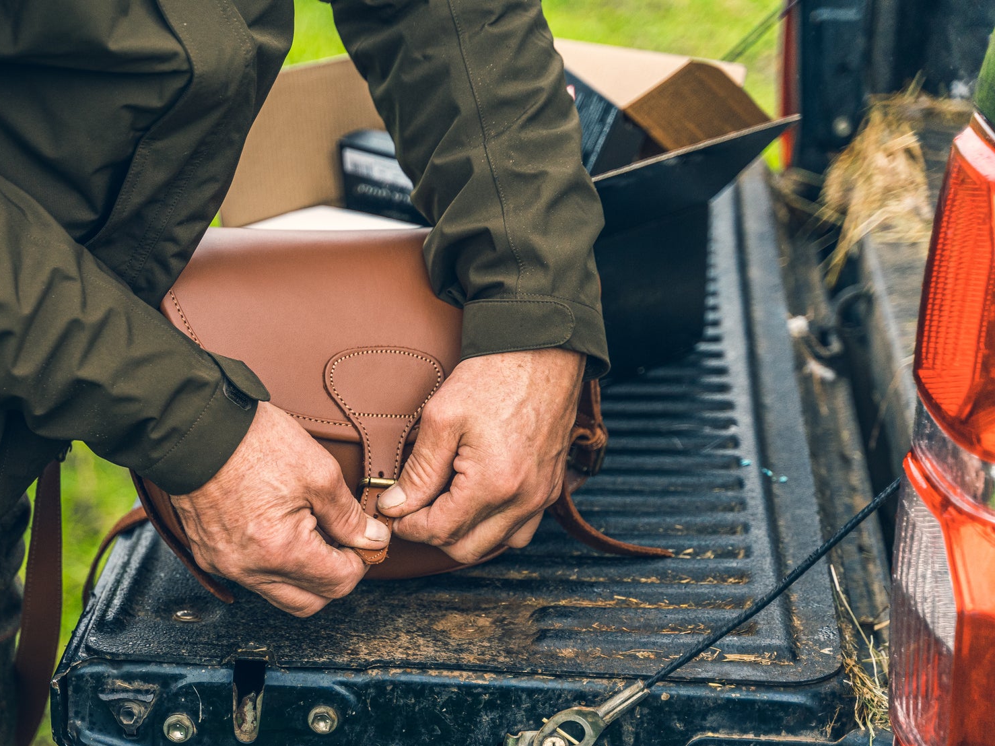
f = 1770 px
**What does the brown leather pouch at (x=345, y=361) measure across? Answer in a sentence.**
It's about 0.30 meters across.

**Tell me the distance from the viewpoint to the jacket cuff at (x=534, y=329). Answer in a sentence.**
It's roughly 1.26 meters from the lens.

